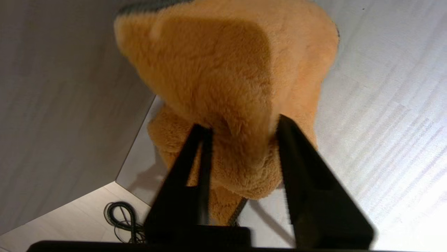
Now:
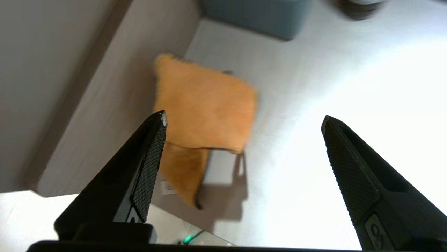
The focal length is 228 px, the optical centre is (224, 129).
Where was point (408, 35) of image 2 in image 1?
out of view
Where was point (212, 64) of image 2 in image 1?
out of view
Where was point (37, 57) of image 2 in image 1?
out of view
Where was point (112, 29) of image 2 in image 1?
out of view
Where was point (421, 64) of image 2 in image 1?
out of view
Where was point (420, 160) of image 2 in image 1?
out of view
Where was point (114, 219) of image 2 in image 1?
on the gripper
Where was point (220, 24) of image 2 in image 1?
out of view
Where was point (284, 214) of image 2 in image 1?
out of view
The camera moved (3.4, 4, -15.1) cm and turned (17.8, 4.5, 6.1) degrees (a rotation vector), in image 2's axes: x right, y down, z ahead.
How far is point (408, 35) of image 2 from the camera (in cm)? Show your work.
In image 1: out of view, so can't triangulate
Depth by eye ≈ 34.2 cm
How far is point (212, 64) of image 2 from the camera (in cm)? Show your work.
In image 1: out of view, so can't triangulate
Depth by eye ≈ 37.3 cm
